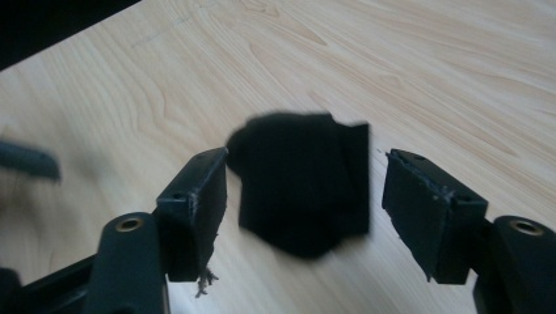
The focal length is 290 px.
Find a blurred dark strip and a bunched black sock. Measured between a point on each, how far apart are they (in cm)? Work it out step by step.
Blurred dark strip: pixel (25, 160), depth: about 17.6 cm
Bunched black sock: pixel (302, 179), depth: about 17.3 cm
Difference across the image: about 17.2 cm
Depth difference = 17.6 - 17.3 = 0.3 cm
Distance = sqrt(difference across the image^2 + depth difference^2) = sqrt(17.2^2 + 0.3^2) = 17.2 cm
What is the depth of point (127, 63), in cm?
29.7
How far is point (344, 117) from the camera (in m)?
0.227
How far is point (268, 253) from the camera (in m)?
0.179
